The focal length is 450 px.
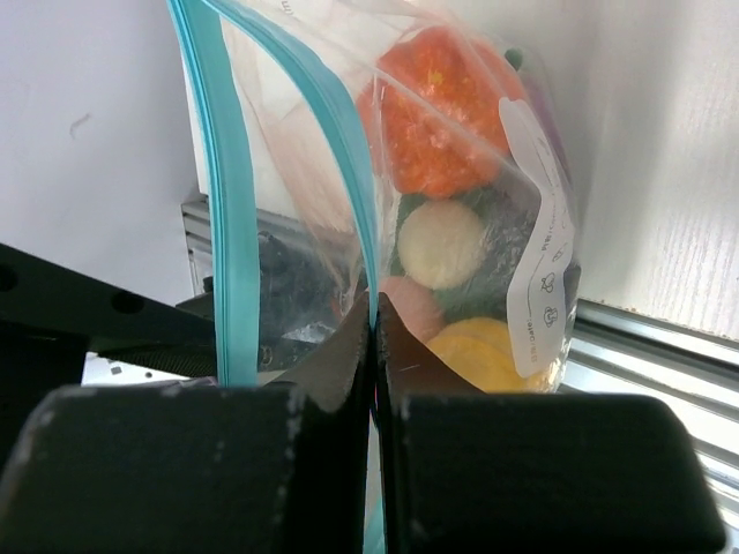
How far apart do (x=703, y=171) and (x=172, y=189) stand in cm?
63.7

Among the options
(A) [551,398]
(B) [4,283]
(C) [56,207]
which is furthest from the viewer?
(C) [56,207]

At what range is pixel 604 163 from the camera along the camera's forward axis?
0.878 feet

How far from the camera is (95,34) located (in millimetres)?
548

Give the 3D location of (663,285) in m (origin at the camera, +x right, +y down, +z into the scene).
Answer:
(0.169, 0.003, 0.262)

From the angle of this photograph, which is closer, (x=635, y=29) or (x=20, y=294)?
(x=20, y=294)

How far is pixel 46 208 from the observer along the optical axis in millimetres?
556

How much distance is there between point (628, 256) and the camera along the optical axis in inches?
10.65

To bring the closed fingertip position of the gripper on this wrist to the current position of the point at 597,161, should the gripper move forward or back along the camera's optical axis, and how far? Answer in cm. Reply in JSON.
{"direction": "forward", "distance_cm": 12.0}

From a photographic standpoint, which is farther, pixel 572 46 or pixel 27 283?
pixel 572 46

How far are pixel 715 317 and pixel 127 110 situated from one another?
0.67 meters

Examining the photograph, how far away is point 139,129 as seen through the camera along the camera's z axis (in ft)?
2.00

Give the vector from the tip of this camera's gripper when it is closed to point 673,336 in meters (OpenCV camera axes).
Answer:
(0.178, 0.016, 0.115)

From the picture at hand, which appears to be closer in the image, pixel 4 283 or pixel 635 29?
pixel 4 283

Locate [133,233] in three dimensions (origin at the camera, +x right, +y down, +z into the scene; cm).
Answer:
(-34.2, -6.6, 63.5)

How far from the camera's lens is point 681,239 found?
0.25m

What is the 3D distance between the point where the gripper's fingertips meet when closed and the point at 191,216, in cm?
56.9

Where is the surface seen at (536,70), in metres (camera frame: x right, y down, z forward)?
(0.101, -0.131, 0.281)

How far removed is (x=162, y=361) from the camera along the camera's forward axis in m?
0.16

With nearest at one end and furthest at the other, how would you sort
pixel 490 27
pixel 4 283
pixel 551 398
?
1. pixel 551 398
2. pixel 4 283
3. pixel 490 27

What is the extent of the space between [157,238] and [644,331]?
626 mm

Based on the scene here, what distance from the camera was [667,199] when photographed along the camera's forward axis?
250 millimetres

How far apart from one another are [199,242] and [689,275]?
0.58 meters

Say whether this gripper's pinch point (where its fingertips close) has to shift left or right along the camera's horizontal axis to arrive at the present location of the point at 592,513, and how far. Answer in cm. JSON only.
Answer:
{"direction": "right", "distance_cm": 1.7}

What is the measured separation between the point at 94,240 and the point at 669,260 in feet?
2.13

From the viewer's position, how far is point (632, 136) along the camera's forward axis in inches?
10.03

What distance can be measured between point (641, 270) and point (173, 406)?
0.29 metres
